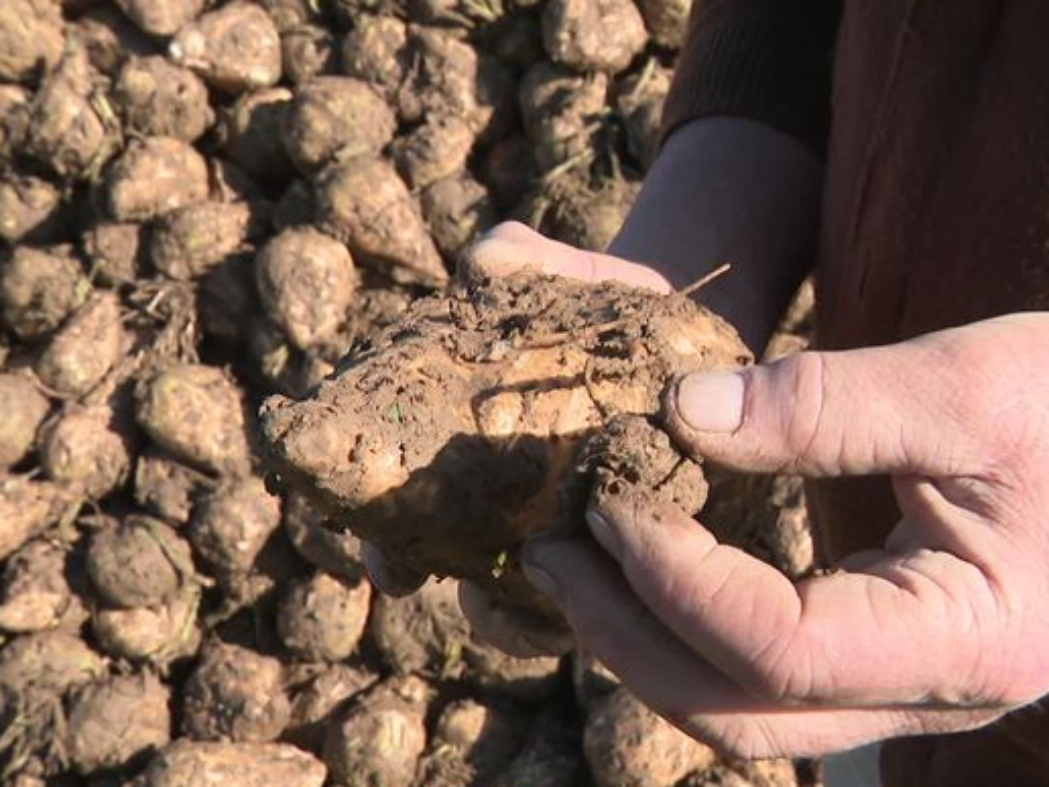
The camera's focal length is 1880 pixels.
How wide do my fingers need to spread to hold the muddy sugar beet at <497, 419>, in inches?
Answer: I'd estimate 2.8 inches.
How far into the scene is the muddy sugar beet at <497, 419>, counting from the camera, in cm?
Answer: About 40.5 centimeters.
